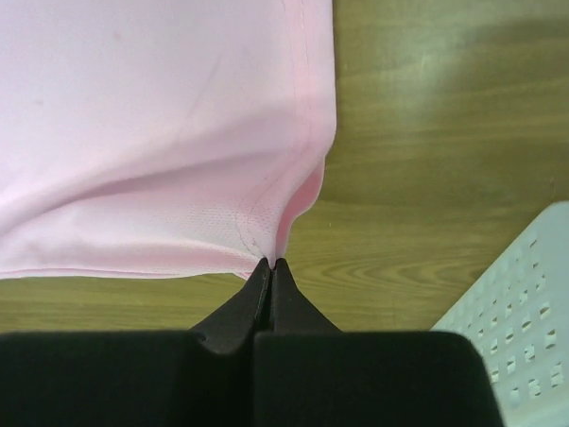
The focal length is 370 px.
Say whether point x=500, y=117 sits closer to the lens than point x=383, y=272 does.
Yep

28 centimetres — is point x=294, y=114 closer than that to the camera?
Yep

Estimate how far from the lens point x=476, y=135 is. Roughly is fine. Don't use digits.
Sixteen centimetres

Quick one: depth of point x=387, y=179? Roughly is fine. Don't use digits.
Eighteen centimetres

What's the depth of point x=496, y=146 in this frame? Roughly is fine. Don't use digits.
Sixteen centimetres

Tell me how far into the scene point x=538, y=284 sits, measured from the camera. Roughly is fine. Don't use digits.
Fifteen centimetres

